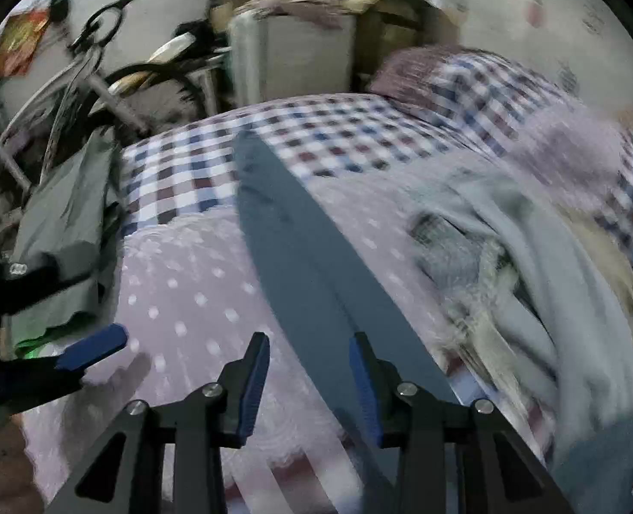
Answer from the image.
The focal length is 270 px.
From the camera's viewpoint, the closer of the spot at 325,445 and the spot at 133,218 is the spot at 325,445.
From the camera's viewpoint, the closer of the spot at 449,299 and the spot at 333,135 is the spot at 449,299.
From the camera's viewpoint, the closer of the spot at 439,152 and the spot at 455,313 is the spot at 455,313.
A string stretched from the spot at 133,218 to the spot at 455,313 would measure 33.7 cm.
The spot at 453,365 sits 18.0 cm from the camera.
The estimated distance from the spot at 333,135 to the spot at 453,365 is 37.1 cm.
